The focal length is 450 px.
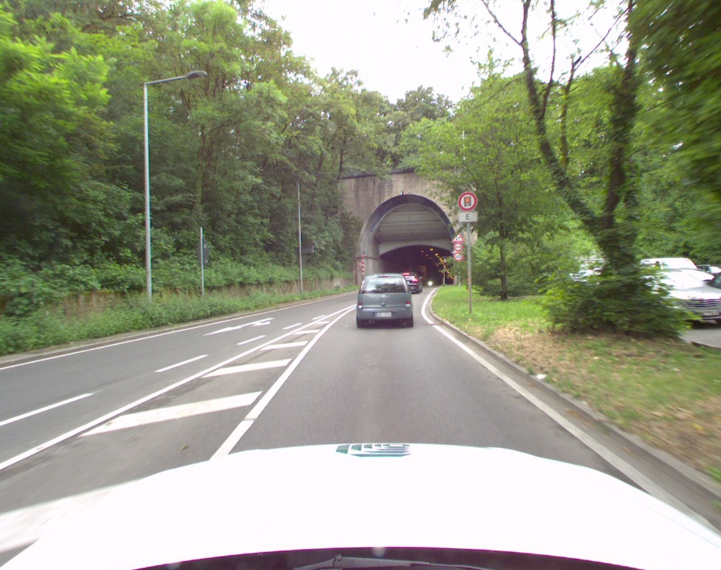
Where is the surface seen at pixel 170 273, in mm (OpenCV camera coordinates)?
(-7328, -437, 17596)

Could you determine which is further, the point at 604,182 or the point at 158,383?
the point at 604,182

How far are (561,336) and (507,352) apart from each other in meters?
1.26

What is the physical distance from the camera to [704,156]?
3.43 metres

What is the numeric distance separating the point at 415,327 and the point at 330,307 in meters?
9.81

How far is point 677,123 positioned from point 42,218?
15724 mm

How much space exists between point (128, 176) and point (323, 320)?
10828 millimetres

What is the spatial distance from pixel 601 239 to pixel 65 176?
13964 millimetres

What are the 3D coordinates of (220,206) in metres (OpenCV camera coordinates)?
(-8.23, -4.60, 26.66)

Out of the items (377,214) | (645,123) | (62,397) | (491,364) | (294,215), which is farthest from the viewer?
(377,214)

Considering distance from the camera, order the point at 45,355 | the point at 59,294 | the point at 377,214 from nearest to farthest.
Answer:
the point at 45,355, the point at 59,294, the point at 377,214

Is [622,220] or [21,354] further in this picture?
[21,354]

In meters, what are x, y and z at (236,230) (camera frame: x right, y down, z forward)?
(-7.01, -3.07, 25.65)

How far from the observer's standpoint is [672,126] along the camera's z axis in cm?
366

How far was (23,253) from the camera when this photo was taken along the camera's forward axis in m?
13.5

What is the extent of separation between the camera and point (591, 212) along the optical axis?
807cm

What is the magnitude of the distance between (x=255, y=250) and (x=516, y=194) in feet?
55.4

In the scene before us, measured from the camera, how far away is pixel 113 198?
18410mm

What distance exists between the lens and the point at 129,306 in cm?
1504

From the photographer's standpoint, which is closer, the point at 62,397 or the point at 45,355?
the point at 62,397

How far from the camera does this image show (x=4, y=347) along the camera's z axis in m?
9.66

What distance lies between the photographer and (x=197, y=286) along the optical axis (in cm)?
1925

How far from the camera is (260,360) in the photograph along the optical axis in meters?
8.58
